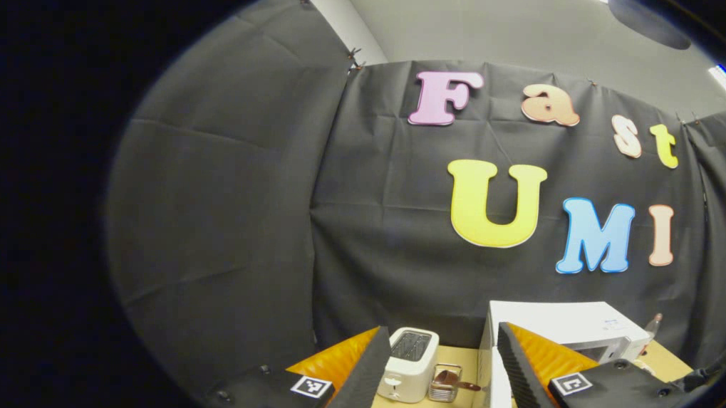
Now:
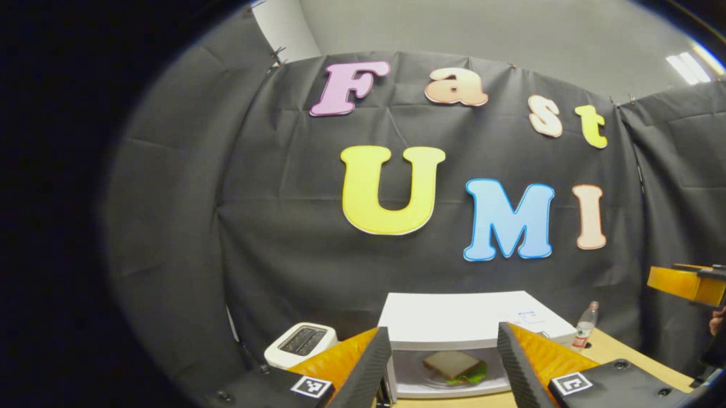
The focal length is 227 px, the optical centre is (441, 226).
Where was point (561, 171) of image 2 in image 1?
[641, 192]
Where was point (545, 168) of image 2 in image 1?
[628, 188]
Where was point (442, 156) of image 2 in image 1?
[544, 175]
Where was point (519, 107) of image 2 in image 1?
[604, 128]
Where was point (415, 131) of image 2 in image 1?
[516, 148]
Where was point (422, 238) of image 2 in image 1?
[521, 250]
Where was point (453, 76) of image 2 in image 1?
[545, 93]
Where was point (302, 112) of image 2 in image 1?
[399, 119]
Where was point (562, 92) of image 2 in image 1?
[637, 110]
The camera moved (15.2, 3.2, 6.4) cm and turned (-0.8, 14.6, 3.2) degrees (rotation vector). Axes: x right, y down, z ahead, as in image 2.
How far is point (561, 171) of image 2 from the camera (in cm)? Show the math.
In image 1: (641, 192)
Lens distortion: too large to triangulate
Depth by eye ≈ 81.4 cm
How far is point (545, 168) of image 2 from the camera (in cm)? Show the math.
In image 1: (628, 188)
Lens distortion: too large to triangulate
Depth by eye ≈ 80.2 cm
